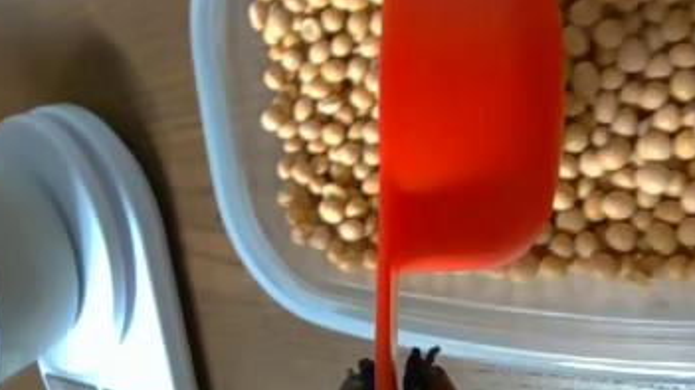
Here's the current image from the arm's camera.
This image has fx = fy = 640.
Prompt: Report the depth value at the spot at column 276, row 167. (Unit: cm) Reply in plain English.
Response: In camera coordinates, the spot at column 276, row 167 has a depth of 18.6 centimeters.

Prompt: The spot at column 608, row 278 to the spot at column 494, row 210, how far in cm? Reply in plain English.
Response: In the real scene, the spot at column 608, row 278 and the spot at column 494, row 210 are separated by 5.5 centimeters, point to point.

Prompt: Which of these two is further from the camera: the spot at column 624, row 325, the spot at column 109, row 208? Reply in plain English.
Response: Of the two, the spot at column 624, row 325 and the spot at column 109, row 208, the farther is the spot at column 109, row 208.

